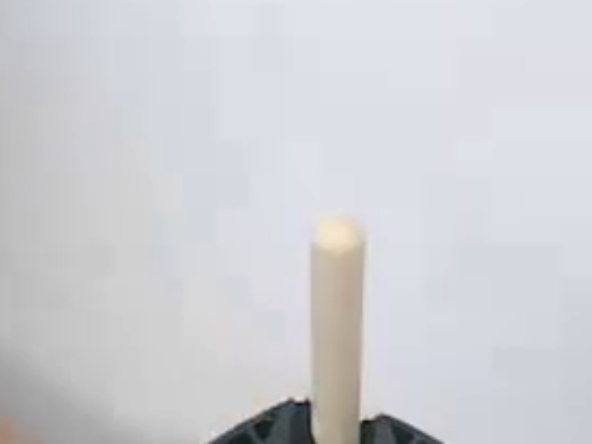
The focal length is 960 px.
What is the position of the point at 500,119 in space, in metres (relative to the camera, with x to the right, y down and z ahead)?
(0.087, -0.044, 0.408)

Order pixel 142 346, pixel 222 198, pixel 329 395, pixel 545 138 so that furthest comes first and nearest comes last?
pixel 142 346
pixel 222 198
pixel 545 138
pixel 329 395

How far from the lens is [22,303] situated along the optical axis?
507 millimetres

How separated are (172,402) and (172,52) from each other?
0.191 meters

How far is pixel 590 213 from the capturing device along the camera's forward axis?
420mm

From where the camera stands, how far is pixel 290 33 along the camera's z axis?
16.16 inches

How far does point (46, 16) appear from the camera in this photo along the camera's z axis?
0.432 m

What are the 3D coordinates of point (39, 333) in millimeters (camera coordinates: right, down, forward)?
(-130, 57, 514)

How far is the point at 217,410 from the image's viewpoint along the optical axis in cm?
51.5

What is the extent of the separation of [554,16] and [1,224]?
0.279 meters

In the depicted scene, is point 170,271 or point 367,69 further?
point 170,271

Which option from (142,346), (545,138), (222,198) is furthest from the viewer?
(142,346)

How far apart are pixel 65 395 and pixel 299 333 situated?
136 millimetres

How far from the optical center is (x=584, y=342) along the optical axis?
0.451 m

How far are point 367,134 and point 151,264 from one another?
13.0 cm

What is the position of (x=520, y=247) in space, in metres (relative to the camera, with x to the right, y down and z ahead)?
(0.103, 0.012, 0.435)

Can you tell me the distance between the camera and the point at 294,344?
0.485 metres

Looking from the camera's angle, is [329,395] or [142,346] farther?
[142,346]

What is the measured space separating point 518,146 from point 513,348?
0.350ft

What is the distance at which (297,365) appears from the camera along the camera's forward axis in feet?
1.612

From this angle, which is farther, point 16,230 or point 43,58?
point 16,230

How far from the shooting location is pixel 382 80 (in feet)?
1.350

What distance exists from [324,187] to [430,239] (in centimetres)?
5.4
